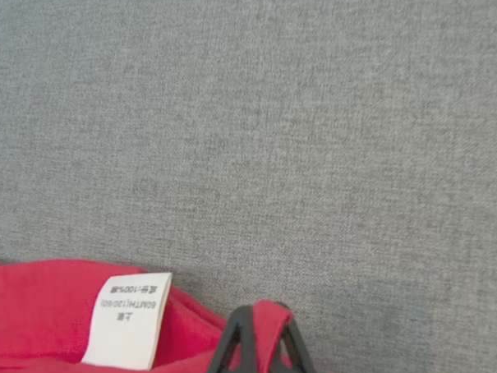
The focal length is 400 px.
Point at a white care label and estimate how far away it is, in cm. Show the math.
Location: (128, 320)
Opposite edges: (116, 367), (137, 274)
Apparent span = sqrt((137 - 116)^2 + (367 - 274)^2) = 95 px
True span ≈ 2.9 cm
Distance from the camera = focal length * true span / apparent span = 400 * 2.9 / 95 = 12.2 cm
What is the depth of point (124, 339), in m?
0.121
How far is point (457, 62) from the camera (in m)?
0.133
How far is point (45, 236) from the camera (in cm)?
17.3
